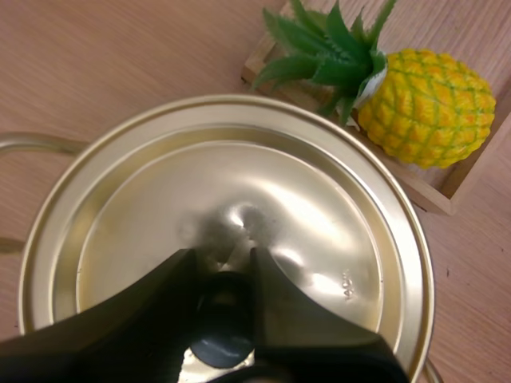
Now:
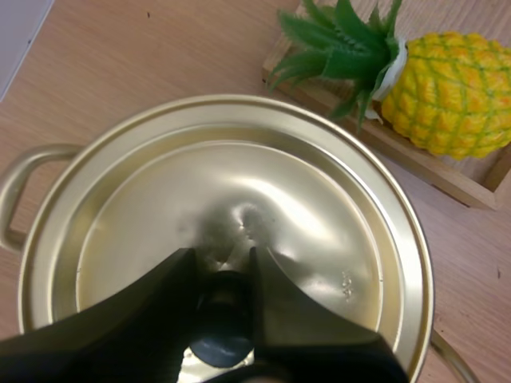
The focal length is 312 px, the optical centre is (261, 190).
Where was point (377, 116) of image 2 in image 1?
[354, 124]
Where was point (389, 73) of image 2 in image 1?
[370, 83]
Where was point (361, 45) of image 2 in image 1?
[346, 54]
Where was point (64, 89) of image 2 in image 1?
[18, 68]
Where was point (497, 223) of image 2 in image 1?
[449, 227]
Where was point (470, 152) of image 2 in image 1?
[436, 162]
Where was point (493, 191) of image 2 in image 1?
[449, 198]
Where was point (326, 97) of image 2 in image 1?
[305, 101]
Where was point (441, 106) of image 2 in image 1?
[415, 119]
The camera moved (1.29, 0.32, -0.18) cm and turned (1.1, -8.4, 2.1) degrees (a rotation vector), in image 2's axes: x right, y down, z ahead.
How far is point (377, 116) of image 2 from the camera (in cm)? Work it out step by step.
Same point in image 1: (354, 124)
Lens distortion: small
Corrected for the turn = (354, 124) rotated by (-1.1, 8.4, -2.1) degrees = (403, 122)
Parallax in x = 403 − 377 = 26 px
Pixels from centre = 403 − 261 = 142 px
Depth = (focal length × move right − pixels from centre × move ahead) ÷ parallax = (312 × 1.29 − 142 × (-0.18)) ÷ 26 = (402.48 − (-25.56)) ÷ 26 = 428.04 ÷ 26 = 16.5 cm
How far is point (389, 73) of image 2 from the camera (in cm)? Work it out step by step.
Same point in image 1: (370, 83)
Lens distortion: small
Corrected for the turn = (370, 83) rotated by (-1.1, 8.4, -2.1) degrees = (419, 78)
Parallax in x = 419 − 389 = 30 px
Pixels from centre = 419 − 261 = 158 px
Depth = (focal length × move right − pixels from centre × move ahead) ÷ parallax = (312 × 1.29 − 158 × (-0.18)) ÷ 30 = (402.48 − (-28.44)) ÷ 30 = 430.92 ÷ 30 = 14.4 cm
